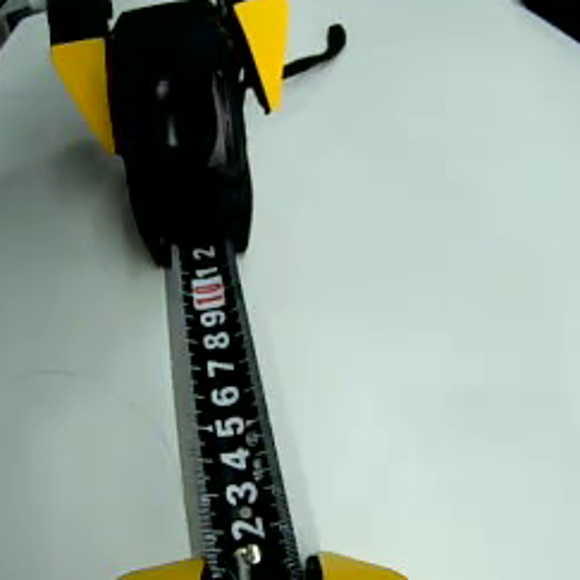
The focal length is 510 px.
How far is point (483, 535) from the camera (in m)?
0.128
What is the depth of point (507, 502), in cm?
13.3
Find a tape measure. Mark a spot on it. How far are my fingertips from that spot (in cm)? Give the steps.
Where the fingertips would meet: at (275, 541), depth ≈ 12.5 cm
Tape measure: at (232, 466), depth ≈ 13.3 cm
Forward = object depth − fingertip depth = 13.3 − 12.5 = 0.8 cm
Right of the fingertips ≈ -1.2 cm
Down from the fingertips ≈ -1.9 cm
Total distance = √(forward² + right² + down²) = √(0.8² + (-1.2)² + (-1.9)²) = 2.4 cm
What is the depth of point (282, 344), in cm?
17.2
